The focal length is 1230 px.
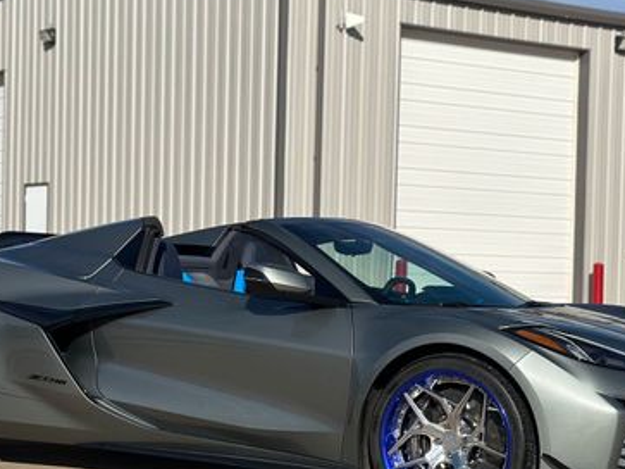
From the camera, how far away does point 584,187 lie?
20.0m

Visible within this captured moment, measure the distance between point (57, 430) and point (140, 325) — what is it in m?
0.61

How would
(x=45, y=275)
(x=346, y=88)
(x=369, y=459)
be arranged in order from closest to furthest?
(x=369, y=459) < (x=45, y=275) < (x=346, y=88)

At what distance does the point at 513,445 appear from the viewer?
4.35 metres

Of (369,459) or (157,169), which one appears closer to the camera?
(369,459)

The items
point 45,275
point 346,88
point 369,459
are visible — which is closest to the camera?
point 369,459

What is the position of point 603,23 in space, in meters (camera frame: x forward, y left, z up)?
(20.15, -4.75, 3.44)

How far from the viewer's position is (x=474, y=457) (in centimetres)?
450

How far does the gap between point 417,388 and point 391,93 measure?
13715 millimetres

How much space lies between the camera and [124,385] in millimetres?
5189

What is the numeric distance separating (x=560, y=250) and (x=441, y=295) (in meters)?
15.5

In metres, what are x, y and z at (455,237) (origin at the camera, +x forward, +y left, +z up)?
(18.95, -2.20, -0.04)

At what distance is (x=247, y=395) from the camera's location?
491 centimetres

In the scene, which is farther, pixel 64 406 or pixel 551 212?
pixel 551 212

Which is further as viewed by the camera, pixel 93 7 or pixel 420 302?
pixel 93 7

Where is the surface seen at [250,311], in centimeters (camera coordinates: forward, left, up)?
(501, 25, -31)

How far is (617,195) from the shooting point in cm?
2048

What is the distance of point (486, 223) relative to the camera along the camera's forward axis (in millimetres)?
19316

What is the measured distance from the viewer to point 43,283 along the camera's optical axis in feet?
18.1

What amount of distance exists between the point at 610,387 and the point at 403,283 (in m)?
1.08

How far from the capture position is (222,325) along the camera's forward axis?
5.02 m

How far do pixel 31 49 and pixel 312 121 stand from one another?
20.3 ft

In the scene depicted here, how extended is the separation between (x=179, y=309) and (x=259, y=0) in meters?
12.7
